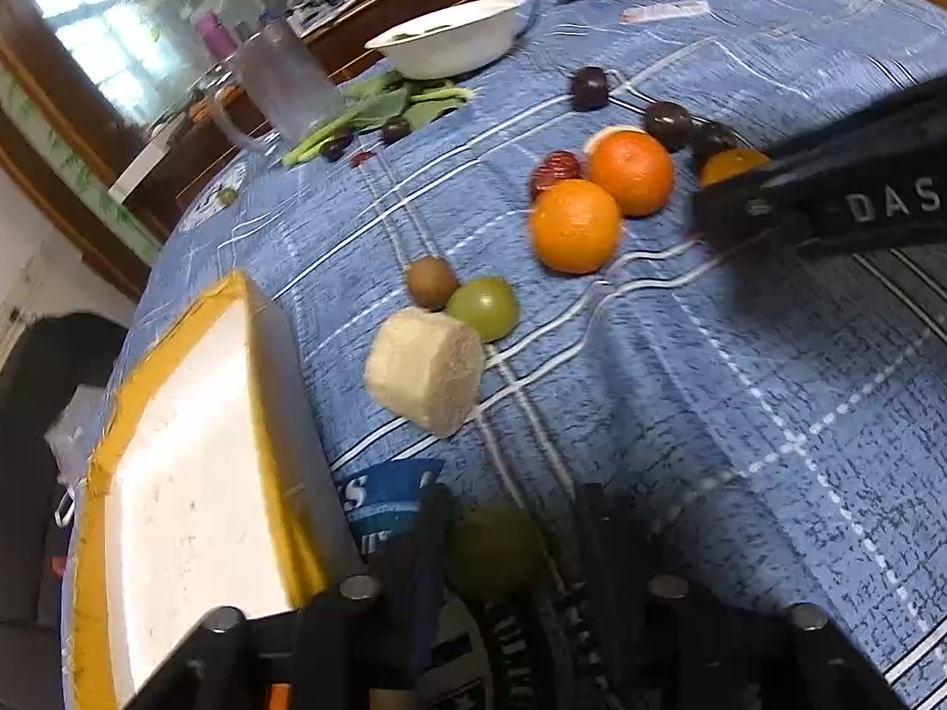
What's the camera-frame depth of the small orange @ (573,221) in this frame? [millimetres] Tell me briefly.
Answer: Approximately 158mm.
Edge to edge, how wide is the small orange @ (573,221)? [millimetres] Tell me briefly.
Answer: I'd put it at 33mm.
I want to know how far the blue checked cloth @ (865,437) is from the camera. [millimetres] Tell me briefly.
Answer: Its depth is about 104mm.
